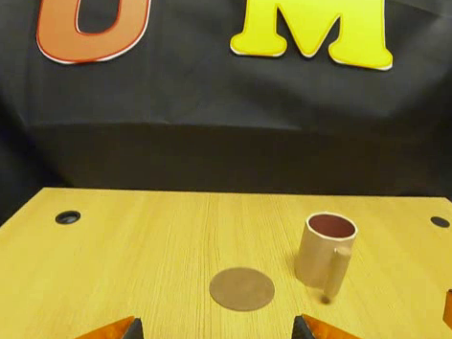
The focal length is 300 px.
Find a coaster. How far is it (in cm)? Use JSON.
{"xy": [241, 286], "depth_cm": 37.9}
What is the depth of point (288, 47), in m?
0.52
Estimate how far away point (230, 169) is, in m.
0.61
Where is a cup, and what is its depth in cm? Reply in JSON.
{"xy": [323, 259], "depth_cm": 35.9}
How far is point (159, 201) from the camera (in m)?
0.58
